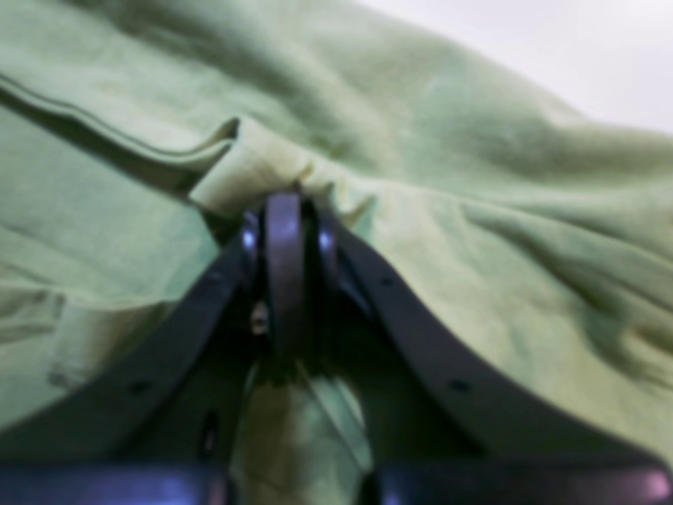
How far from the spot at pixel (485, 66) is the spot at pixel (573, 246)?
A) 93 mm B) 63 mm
B) 63 mm
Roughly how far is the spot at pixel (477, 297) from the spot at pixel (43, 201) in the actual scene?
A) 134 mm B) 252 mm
A) 134 mm
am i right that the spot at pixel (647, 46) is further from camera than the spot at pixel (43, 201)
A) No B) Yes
B) Yes
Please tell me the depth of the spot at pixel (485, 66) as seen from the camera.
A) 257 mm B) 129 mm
B) 129 mm
